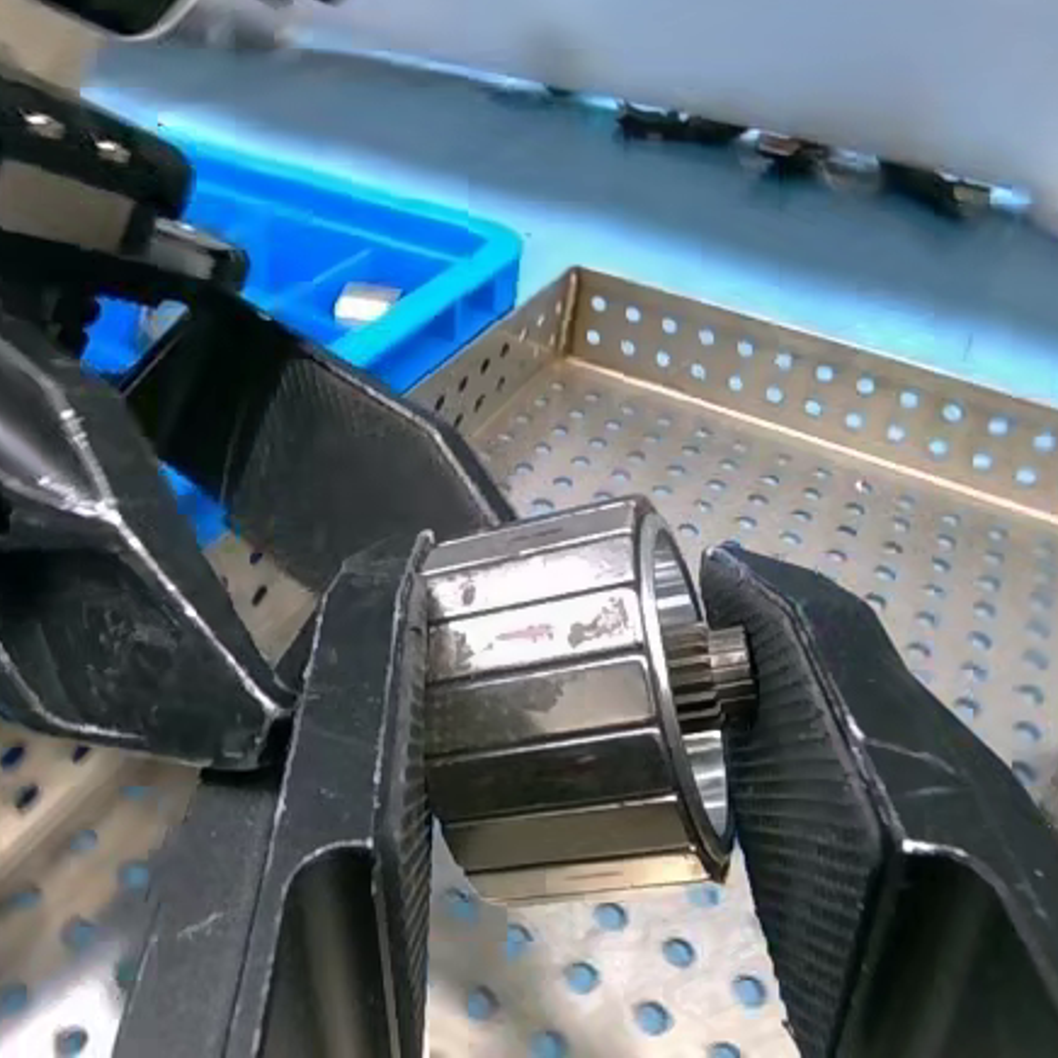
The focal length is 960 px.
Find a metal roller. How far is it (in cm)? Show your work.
Location: (583, 692)
Opposite edges: (560, 512), (610, 890)
Span in pixels = √((610 − 560)² + (890 − 512)²) = 381 px
Actual span ≈ 3.5 cm
Depth = focal length × actual span ÷ span in pixels = 960 × 3.5 ÷ 381 = 8.8 cm
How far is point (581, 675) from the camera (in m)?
0.082
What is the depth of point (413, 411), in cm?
12.9
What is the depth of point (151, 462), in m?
0.082
